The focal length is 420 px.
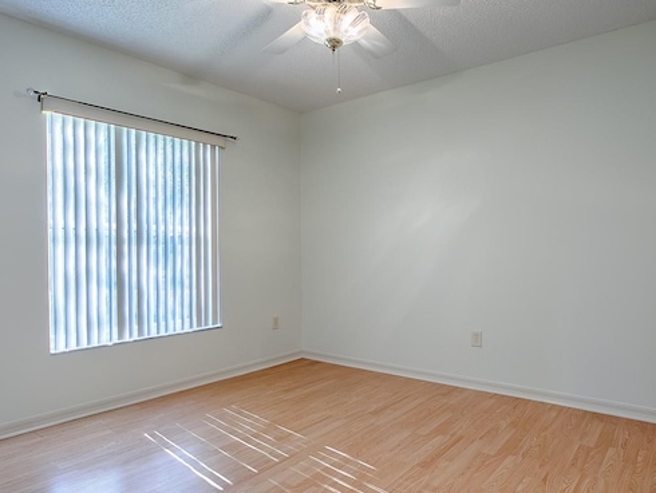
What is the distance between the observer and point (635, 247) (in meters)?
2.75

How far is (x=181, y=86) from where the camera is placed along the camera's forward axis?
3.42 metres

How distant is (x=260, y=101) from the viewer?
4098mm

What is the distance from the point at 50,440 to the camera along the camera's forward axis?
2.36 meters

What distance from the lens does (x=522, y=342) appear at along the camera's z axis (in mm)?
3142

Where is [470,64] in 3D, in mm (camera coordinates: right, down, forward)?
(1088, -1382, 3371)

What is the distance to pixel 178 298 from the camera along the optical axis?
131 inches

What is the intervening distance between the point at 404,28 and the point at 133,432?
3010 mm

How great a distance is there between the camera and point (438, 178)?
3591 mm

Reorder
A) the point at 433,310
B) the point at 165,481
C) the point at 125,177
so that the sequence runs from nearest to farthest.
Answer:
the point at 165,481 → the point at 125,177 → the point at 433,310

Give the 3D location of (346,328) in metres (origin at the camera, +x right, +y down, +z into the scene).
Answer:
(0.17, 0.82, 4.13)

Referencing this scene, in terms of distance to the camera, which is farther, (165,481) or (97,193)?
(97,193)

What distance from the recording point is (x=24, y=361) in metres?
2.48

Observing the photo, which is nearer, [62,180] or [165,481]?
[165,481]

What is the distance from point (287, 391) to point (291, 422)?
0.63 meters

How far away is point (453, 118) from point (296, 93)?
4.57 ft

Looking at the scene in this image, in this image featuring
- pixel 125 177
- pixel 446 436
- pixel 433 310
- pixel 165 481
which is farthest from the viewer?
pixel 433 310

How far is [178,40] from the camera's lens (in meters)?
2.88

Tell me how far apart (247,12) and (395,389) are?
2818 mm

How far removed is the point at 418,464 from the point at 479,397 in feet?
4.04

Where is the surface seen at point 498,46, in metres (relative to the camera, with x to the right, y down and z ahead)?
(1.18, -1.38, 3.06)

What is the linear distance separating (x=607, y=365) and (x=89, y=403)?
3.46m
